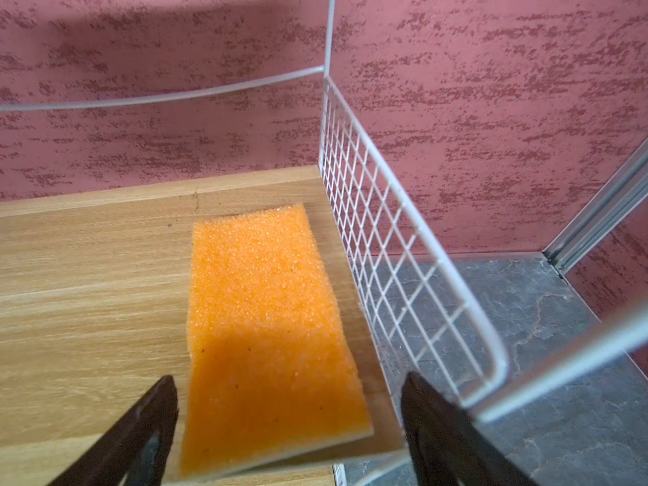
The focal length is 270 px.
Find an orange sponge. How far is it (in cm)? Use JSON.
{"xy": [263, 303], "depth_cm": 12.8}
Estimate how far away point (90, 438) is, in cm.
11.5
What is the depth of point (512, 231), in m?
0.475
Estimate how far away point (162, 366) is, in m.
0.132
